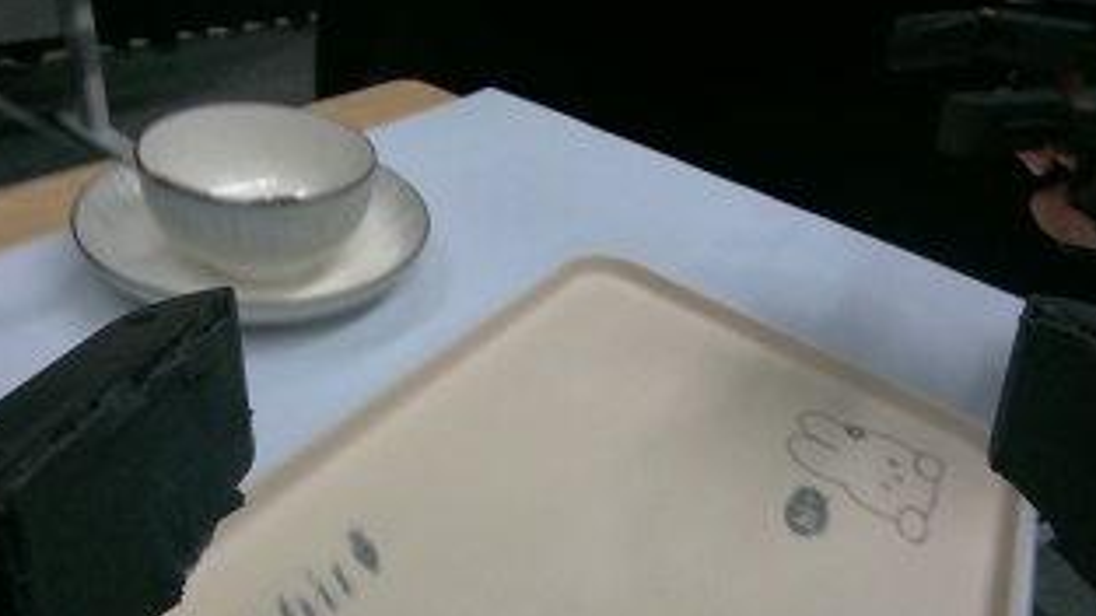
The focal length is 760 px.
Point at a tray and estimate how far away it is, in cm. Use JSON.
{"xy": [639, 516], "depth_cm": 32.1}
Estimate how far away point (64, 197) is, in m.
0.48
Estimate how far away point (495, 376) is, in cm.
38.0
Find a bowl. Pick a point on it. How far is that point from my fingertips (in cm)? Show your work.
Where the fingertips would meet: at (614, 341), depth: about 11.4 cm
Bowl: at (253, 169), depth: about 42.4 cm
Ahead = object depth - fingertip depth = 42.4 - 11.4 = 31.0 cm
Right of the fingertips: about -17.5 cm
Down from the fingertips: about -7.6 cm
Distance = sqrt(ahead^2 + right^2 + down^2) = sqrt(31.0^2 + (-17.5)^2 + (-7.6)^2) = 36.4 cm
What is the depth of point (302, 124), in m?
0.43
